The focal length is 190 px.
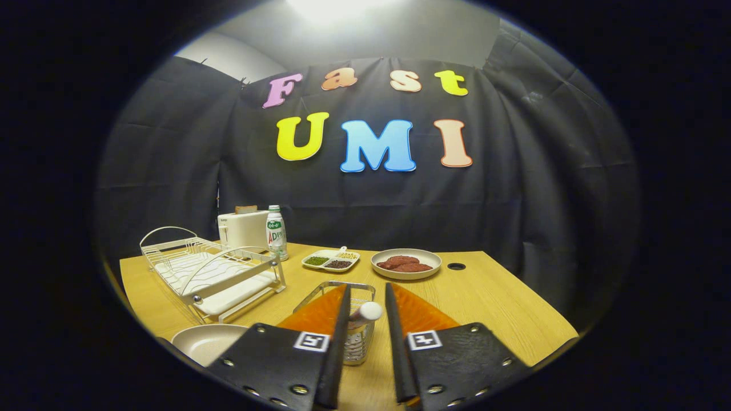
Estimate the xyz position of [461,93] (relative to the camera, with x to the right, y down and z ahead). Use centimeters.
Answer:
(50.7, -76.8, 74.1)

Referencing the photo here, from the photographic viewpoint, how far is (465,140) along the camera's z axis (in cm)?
75.7

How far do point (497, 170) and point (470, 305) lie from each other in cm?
73.8

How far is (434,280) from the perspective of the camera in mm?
408

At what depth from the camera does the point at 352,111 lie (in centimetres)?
80.8

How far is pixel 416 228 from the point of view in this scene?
0.807 metres

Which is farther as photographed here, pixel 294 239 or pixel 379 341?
pixel 294 239

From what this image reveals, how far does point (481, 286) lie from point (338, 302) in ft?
1.221

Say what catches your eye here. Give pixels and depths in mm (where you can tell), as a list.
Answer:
- matt light wood-grain table (502,302): 247 mm
- white wire-metal dish rack (211,268)
- glossy cream plate (202,341)

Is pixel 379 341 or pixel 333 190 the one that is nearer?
pixel 379 341

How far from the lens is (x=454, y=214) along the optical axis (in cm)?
77.9

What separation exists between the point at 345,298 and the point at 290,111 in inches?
43.45

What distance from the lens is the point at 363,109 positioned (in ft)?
2.633

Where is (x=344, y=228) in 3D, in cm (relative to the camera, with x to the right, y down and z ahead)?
(-12.2, 7.8, 83.9)

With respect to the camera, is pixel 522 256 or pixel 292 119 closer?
pixel 522 256

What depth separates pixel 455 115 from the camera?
0.757m

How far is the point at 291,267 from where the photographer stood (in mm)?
487

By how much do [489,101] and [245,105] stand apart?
1518mm
